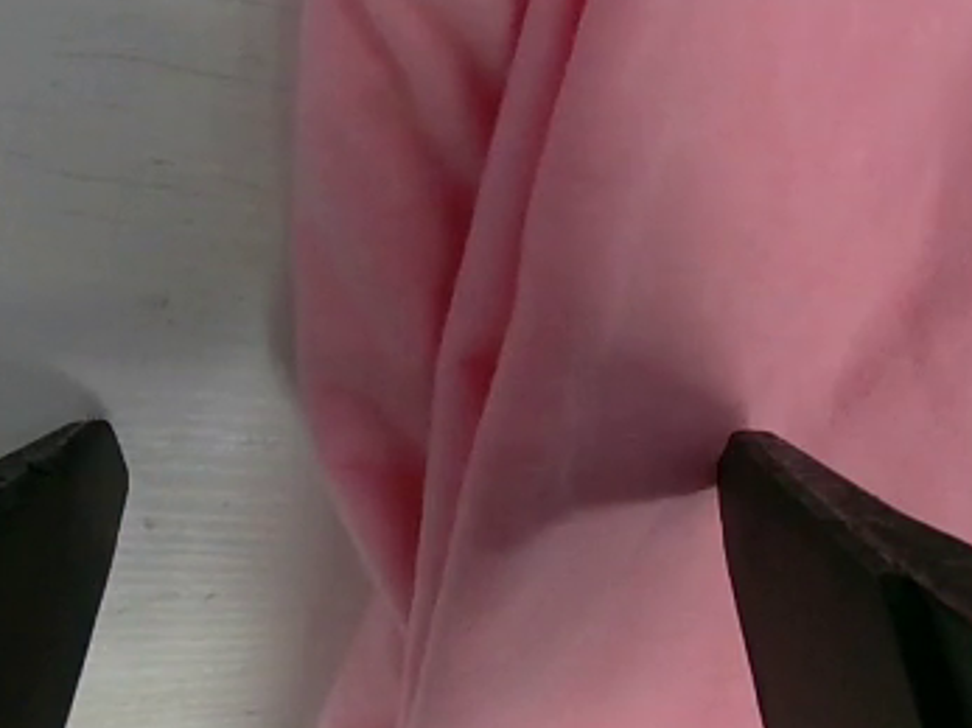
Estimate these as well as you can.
Distance between end-effector fingertips and the pink cloth at pixel [841, 46]? (Unit: centimetres) Digits only.
Answer:
7.4
